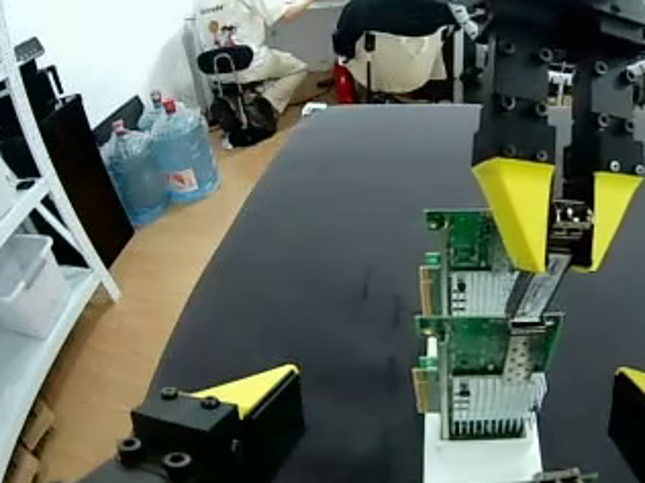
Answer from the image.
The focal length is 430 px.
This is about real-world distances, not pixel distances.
Going straight from the spot at (x=223, y=137) to the spot at (x=374, y=278) covers 2.38 metres.
The photo places the spot at (x=374, y=278) at a depth of 0.41 metres.
The spot at (x=290, y=302) is at a depth of 0.41 metres.
From the spot at (x=592, y=237) to the spot at (x=290, y=302) it is 0.31 metres.
